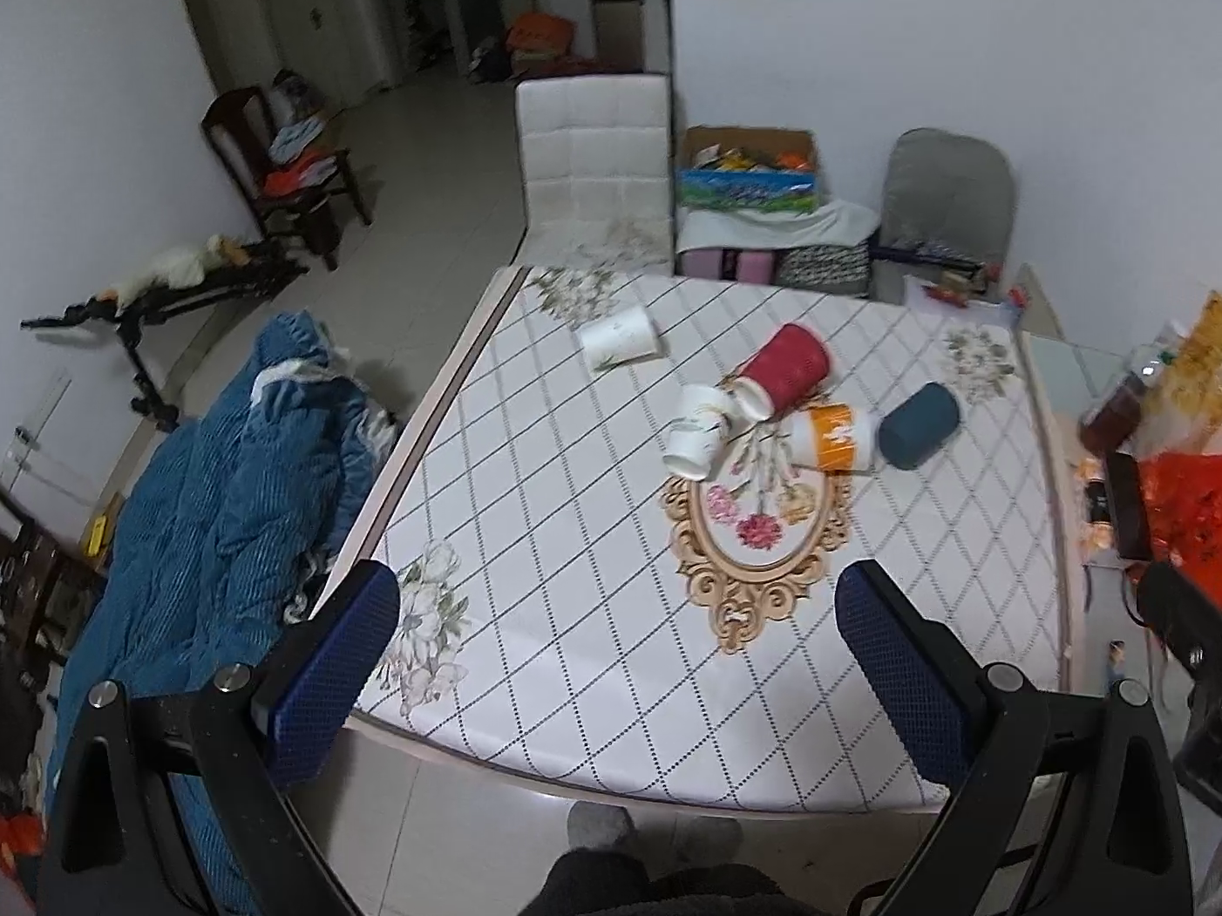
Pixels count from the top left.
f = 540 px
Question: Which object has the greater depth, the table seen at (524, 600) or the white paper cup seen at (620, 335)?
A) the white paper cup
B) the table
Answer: A

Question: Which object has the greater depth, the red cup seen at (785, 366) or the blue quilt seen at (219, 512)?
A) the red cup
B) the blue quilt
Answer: B

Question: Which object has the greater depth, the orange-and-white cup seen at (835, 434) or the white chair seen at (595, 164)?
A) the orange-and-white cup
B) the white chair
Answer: B

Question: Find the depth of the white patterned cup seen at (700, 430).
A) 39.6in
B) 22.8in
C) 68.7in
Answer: B

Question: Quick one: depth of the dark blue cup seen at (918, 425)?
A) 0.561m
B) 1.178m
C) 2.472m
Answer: A

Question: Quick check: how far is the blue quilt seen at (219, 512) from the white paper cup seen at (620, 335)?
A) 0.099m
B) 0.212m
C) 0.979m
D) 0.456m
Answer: C

